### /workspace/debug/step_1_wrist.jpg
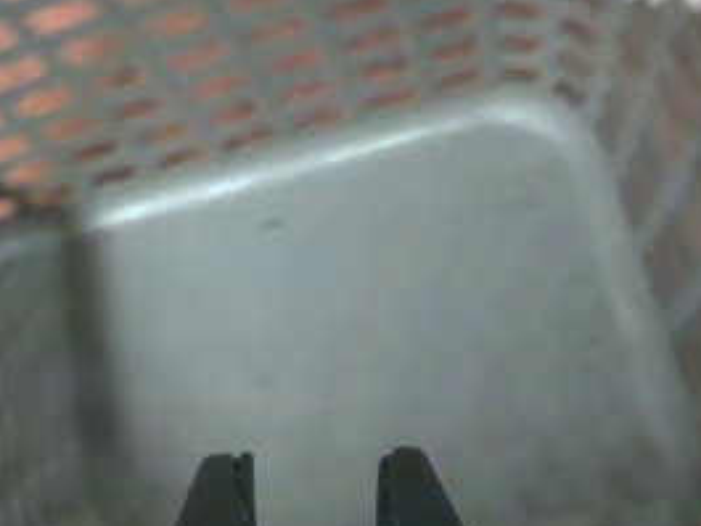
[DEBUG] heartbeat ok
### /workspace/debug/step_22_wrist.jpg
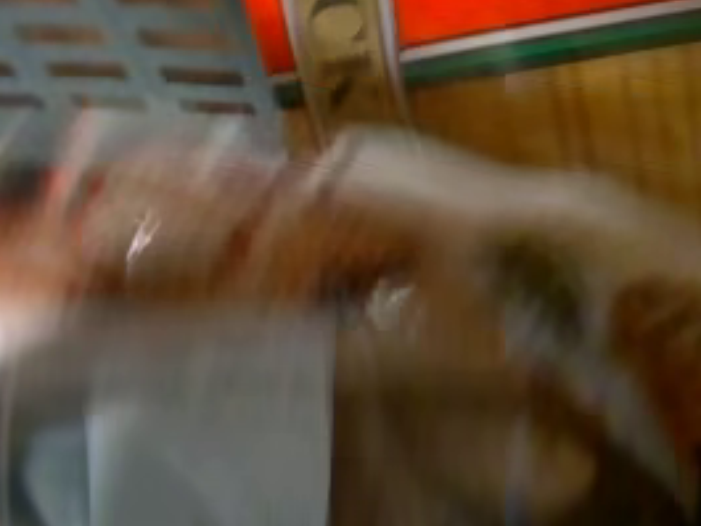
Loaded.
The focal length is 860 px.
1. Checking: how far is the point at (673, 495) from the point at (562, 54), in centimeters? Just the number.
5.5
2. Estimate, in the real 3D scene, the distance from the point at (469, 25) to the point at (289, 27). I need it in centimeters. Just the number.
2.7
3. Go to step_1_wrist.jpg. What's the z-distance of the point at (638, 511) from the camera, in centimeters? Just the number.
35.7
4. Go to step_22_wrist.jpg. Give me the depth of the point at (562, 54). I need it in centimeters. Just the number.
11.0
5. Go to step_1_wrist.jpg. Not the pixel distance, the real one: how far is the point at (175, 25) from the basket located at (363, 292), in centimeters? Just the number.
15.2
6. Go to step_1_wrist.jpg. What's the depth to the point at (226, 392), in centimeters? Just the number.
41.6
